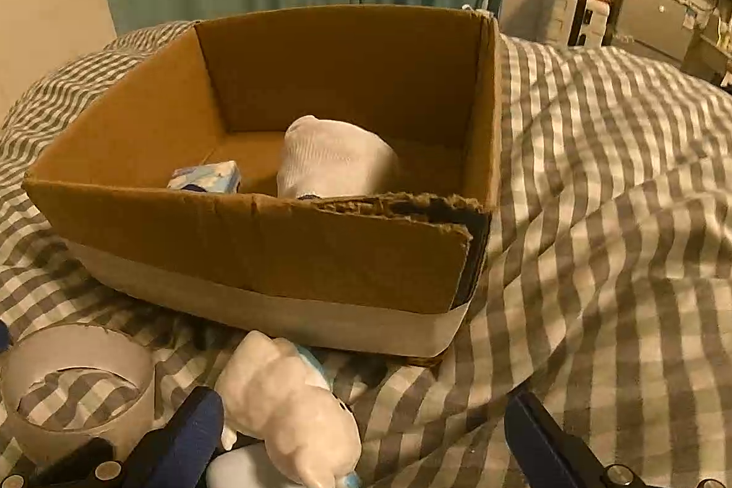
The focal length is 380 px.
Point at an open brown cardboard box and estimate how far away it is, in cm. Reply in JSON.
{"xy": [267, 243], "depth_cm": 11.7}
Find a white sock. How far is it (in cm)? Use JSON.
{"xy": [332, 160], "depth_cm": 19.4}
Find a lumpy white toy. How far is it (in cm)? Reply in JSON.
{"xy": [298, 417], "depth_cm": 13.3}
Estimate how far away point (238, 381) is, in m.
0.142
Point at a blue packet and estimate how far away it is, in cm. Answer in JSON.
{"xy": [208, 178], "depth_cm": 23.1}
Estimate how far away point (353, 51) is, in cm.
22.8
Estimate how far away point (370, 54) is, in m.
0.227
